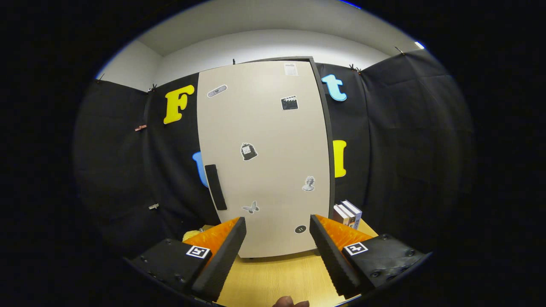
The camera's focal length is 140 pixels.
what is distance between the shoe cabinet @ column 273, row 179 and the single dark handle @ column 215, row 186
[A] 17 centimetres
[B] 31 centimetres
[A] 17 centimetres
Is it the case that the spot at pixel column 302, row 244 is closer to the camera than the single dark handle @ column 215, row 186?
[A] Yes
[B] No
[B] No
Distance of the spot at pixel column 302, row 244 relative to the spot at pixel column 247, row 185?
[A] 101 centimetres
[B] 59 centimetres
[C] 34 centimetres
[D] 173 centimetres
[C] 34 centimetres
How far into the scene is the shoe cabinet @ column 273, row 179, counting from the camera?
[A] 7 centimetres
[B] 22 centimetres
[C] 13 centimetres
[D] 38 centimetres
[D] 38 centimetres
i need the depth for the spot at pixel column 375, row 168
[A] 187 centimetres
[B] 624 centimetres
[C] 103 centimetres
[D] 342 centimetres
[C] 103 centimetres
Please report the distance between the lens and the spot at pixel column 247, row 185.
[A] 38 centimetres
[B] 20 centimetres
[A] 38 centimetres
Estimate the camera's range to the spot at pixel column 281, row 57.
[A] 36 centimetres
[B] 74 centimetres
[A] 36 centimetres
